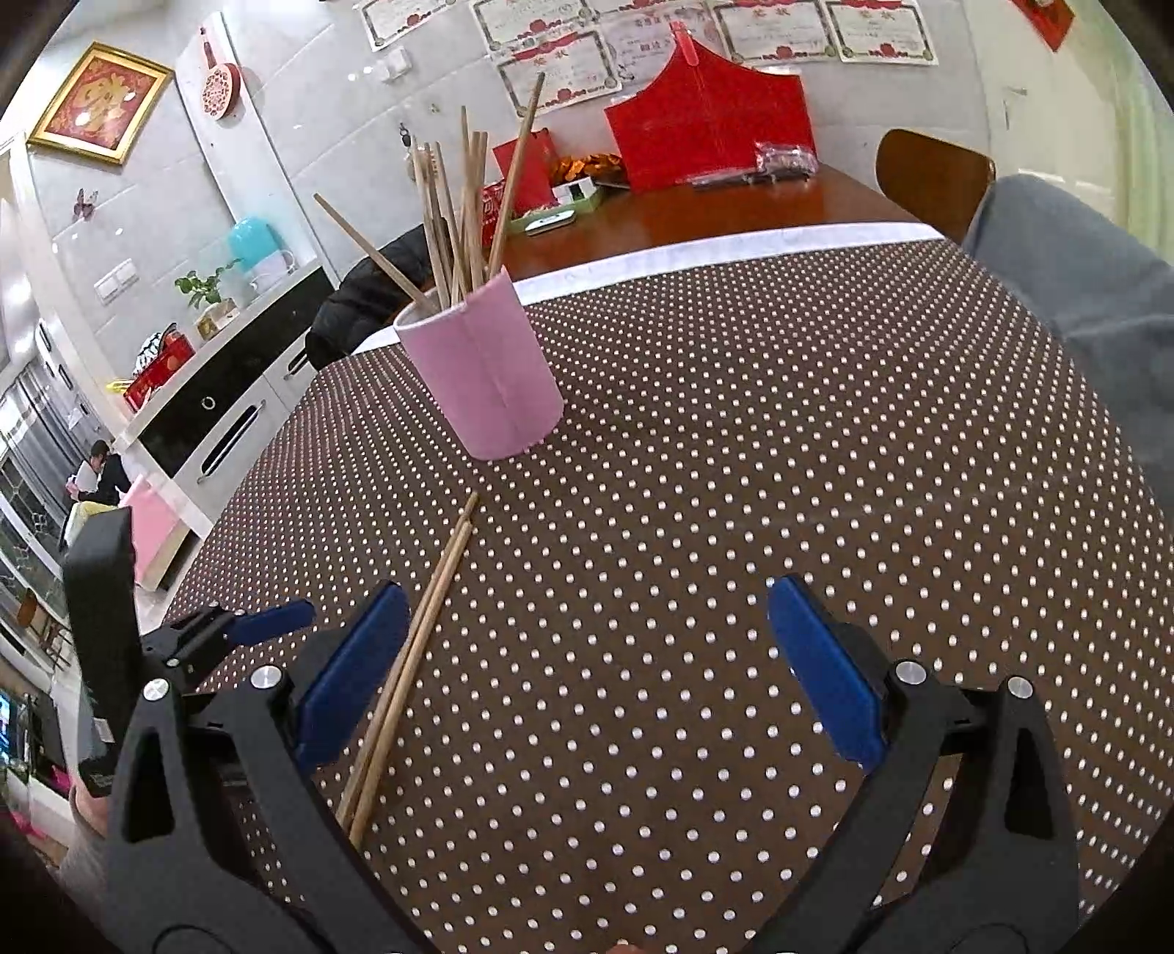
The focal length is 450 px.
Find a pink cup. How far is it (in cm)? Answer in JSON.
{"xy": [478, 356], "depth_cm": 25.5}
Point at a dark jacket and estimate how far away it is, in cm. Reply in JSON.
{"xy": [368, 299], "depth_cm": 77.4}
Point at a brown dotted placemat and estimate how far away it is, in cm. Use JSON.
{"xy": [613, 759], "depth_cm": 14.3}
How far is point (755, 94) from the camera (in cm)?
62.4
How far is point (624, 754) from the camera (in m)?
0.144
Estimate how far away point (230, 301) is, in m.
0.958
